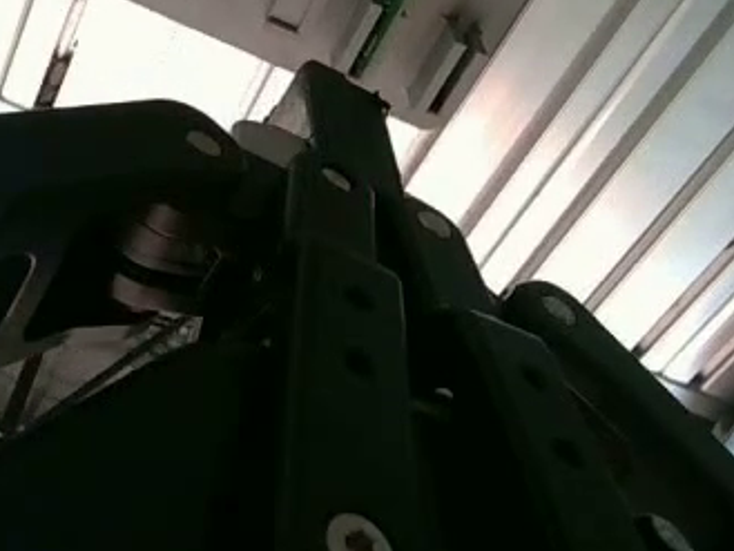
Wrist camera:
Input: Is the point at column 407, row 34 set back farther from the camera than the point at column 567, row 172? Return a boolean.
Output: False
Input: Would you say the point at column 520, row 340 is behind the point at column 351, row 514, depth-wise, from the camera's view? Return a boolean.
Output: True
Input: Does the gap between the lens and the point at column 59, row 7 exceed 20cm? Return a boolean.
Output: True
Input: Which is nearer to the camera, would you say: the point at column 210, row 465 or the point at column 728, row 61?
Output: The point at column 210, row 465
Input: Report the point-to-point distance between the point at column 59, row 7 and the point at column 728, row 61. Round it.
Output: 28cm
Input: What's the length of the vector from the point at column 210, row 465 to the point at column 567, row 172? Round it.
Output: 35cm
